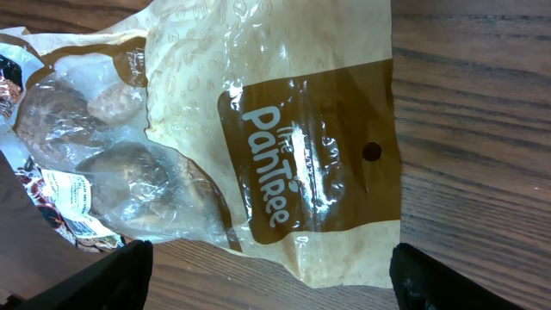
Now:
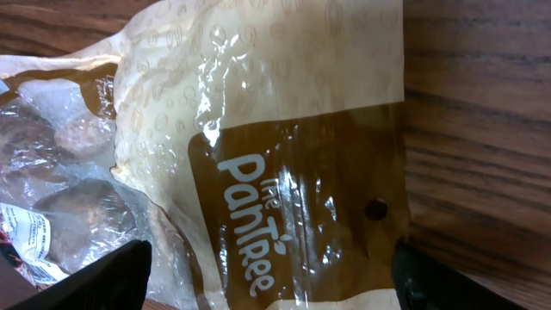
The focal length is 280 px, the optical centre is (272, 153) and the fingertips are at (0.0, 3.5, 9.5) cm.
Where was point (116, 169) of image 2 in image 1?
[150, 129]
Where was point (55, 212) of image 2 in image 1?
[95, 172]
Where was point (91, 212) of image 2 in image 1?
[126, 171]
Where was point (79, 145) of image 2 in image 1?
[111, 113]
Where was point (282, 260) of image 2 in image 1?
[295, 197]
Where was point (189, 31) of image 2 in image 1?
[213, 5]
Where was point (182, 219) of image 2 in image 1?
[211, 165]
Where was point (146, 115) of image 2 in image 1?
[179, 79]
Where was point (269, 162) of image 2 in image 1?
[283, 113]
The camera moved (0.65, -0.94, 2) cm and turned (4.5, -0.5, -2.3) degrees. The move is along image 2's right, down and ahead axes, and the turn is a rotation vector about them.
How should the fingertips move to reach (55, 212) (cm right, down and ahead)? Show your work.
In image 1: (95, 172)
Lens distortion: small
Without the rotation = (95, 172) rotated by (-4.5, 0.5, 2.3) degrees = (96, 187)
Parallax in x = 96 - 55 = 41 px
Pixels from centre = 96 - 272 = -176 px
Depth = (focal length * move right - pixels from centre * move ahead) / parallax = (280 * 0.65 - (-176) * 2) / 41 = (182 - (-352)) / 41 = 534 / 41 = 13.0 cm
Right of the camera = (x - centre x) * depth / focal length = (55 - 272) * 13.0 / 280 = -10.1 cm
Down from the camera = (y - centre y) * depth / focal length = (212 - 153) * 13.0 / 280 = 2.7 cm
Offset = (right, down, depth) - fingertips = (-10.1, 2.7, 13.0) - (0.0, 3.5, 9.5) = (-10.1, -0.8, 3.5) cm
If I closed now, would that point be between the fingertips? no
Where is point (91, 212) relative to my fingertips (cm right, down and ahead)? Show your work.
In image 1: (126, 171)
Lens distortion: small
Without the rotation = (126, 171) rotated by (-4.5, 0.5, 2.3) degrees = (127, 187)
Parallax in x = 127 - 91 = 36 px
Pixels from centre = 127 - 272 = -145 px
Depth = (focal length * move right - pixels from centre * move ahead) / parallax = (280 * 0.65 - (-145) * 2) / 36 = (182 - (-290)) / 36 = 472 / 36 = 13.1 cm
Right of the camera = (x - centre x) * depth / focal length = (91 - 272) * 13.1 / 280 = -8.5 cm
Down from the camera = (y - centre y) * depth / focal length = (212 - 153) * 13.1 / 280 = 2.8 cm
Offset = (right, down, depth) - fingertips = (-8.5, 2.8, 13.1) - (0.0, 3.5, 9.5) = (-8.5, -0.7, 3.6) cm
If I closed now, would that point be between the fingertips? no
